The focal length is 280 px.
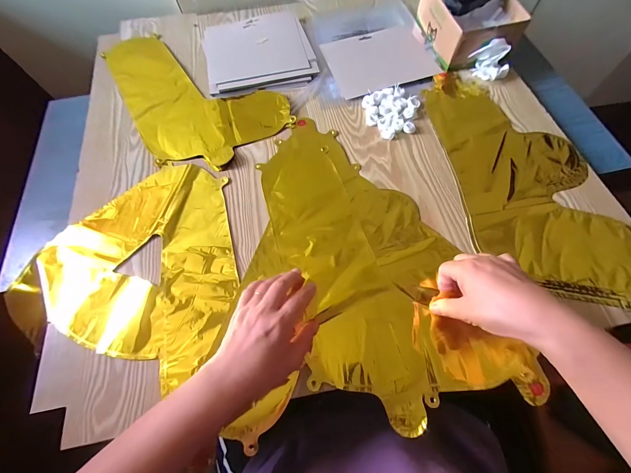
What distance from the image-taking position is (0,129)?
0.794 metres

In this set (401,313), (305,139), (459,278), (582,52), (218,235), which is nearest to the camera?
(459,278)

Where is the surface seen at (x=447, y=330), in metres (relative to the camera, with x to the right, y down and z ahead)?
(0.163, 0.116, 0.340)

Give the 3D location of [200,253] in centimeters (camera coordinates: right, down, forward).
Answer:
(-16.3, 2.3, 39.1)

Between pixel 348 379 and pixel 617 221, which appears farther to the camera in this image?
pixel 617 221

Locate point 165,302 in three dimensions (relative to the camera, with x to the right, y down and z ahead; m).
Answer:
(-0.197, 0.086, 0.362)

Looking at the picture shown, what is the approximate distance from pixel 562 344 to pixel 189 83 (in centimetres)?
68.1

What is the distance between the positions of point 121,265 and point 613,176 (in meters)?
2.195

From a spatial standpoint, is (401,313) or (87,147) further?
(87,147)

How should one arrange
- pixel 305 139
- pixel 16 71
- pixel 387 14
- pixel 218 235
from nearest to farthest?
1. pixel 218 235
2. pixel 305 139
3. pixel 387 14
4. pixel 16 71

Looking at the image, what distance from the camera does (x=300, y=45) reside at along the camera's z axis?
565 millimetres

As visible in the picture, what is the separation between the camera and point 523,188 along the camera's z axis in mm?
407

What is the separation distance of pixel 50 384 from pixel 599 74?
1978mm

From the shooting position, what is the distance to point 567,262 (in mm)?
363

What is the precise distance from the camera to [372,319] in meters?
0.340

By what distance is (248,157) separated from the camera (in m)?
0.463

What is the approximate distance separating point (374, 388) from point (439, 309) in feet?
0.388

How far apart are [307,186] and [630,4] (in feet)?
5.172

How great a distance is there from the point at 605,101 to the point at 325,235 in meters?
1.992

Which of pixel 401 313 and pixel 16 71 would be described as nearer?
pixel 401 313

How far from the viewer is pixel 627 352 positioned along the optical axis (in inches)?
8.49

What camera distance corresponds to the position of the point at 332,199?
41.9cm

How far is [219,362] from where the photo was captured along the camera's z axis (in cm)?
26.7
